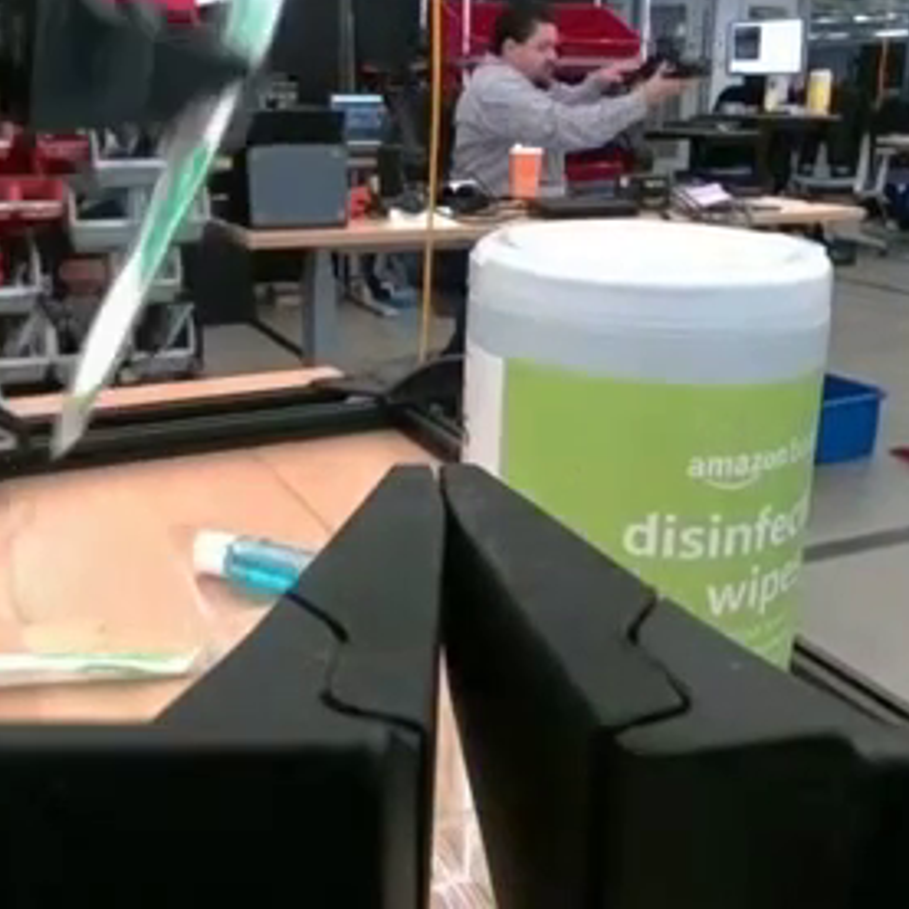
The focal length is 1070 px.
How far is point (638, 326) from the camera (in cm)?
28.7
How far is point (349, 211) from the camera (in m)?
2.46
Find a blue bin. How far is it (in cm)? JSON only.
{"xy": [854, 418], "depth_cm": 311.5}
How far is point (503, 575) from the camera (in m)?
0.08
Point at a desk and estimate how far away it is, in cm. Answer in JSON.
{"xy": [359, 237], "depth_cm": 237.8}
